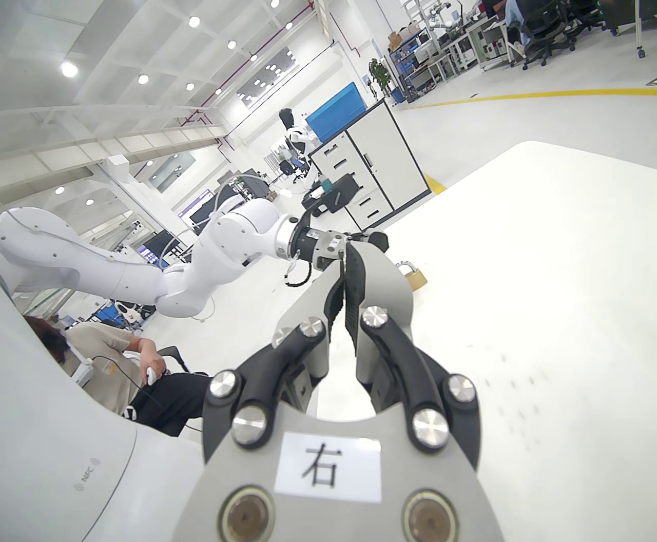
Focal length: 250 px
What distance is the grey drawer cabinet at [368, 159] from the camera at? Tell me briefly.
Roughly 201.6 centimetres from the viewpoint.
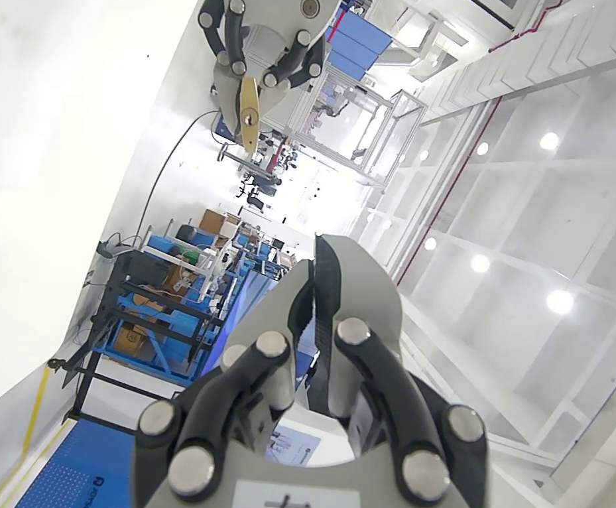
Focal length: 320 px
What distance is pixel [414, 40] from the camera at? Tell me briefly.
Roughly 638.0 centimetres from the viewpoint.
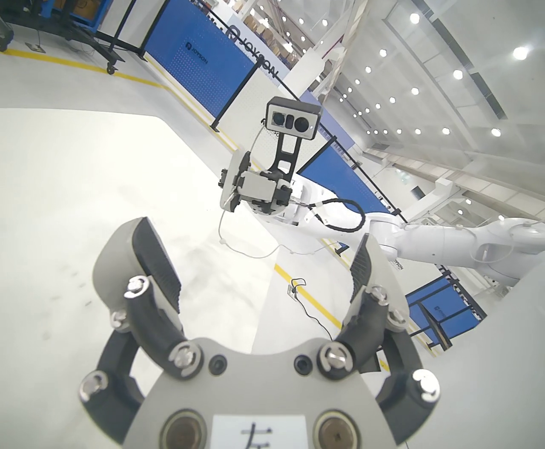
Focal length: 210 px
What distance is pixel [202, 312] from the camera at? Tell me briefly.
Roughly 35.1 centimetres from the viewpoint.
